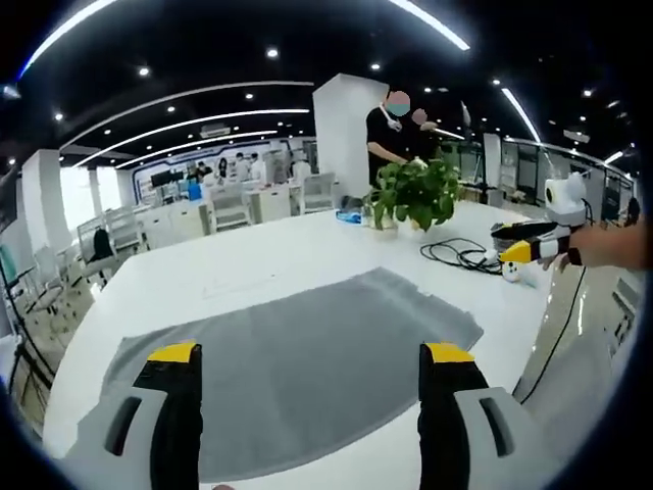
- the grey towel at [296, 342] range from camera: 0.360 m
- camera proximity the plant at [413, 193] vs the point at [367, 82]: The plant at [413, 193]
- the white table at [255, 260] or the point at [283, 341] farther away: The white table at [255, 260]
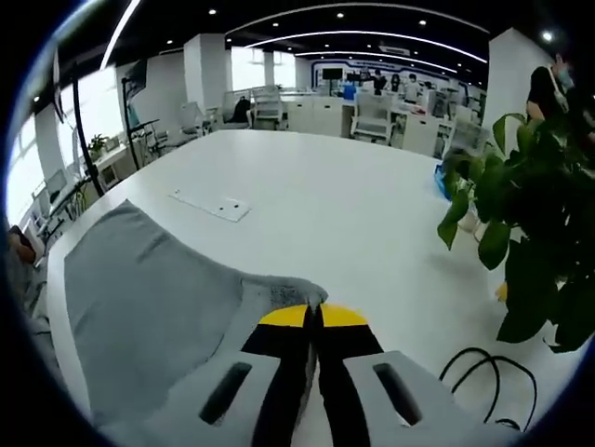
- the towel at [149, 298] range from camera: 0.198 m
- camera proximity the flat white plate at [209, 205] vs the point at [190, 99]: The flat white plate at [209, 205]
- the point at [266, 209] or the point at [246, 315] farther away: The point at [266, 209]
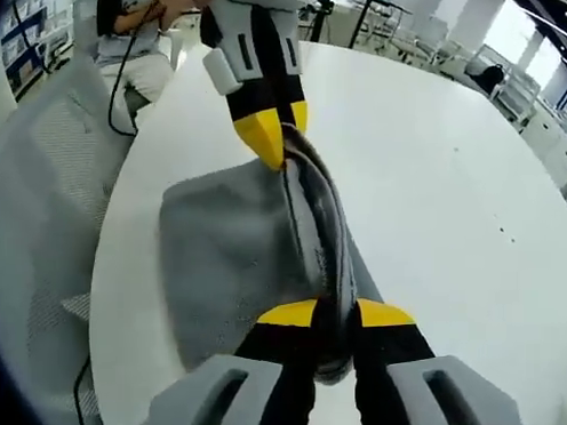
- the towel at [225, 259] range from camera: 0.228 m
- camera proximity the point at [223, 35] vs the point at [423, 218]: The point at [223, 35]
- the point at [436, 323] or the point at [145, 49] farther away: The point at [145, 49]
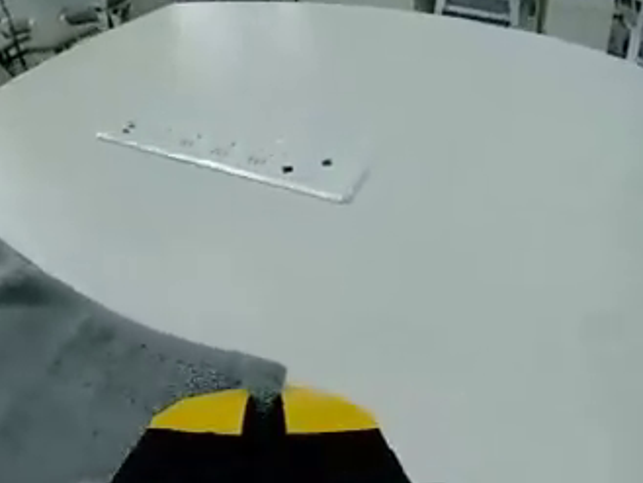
- the point at [311, 137] range from camera: 0.379 m
- camera proximity the point at [53, 137] vs the white worktop at [485, 257]: The white worktop at [485, 257]
- the point at [301, 40] or the point at [96, 429] farther away: The point at [301, 40]
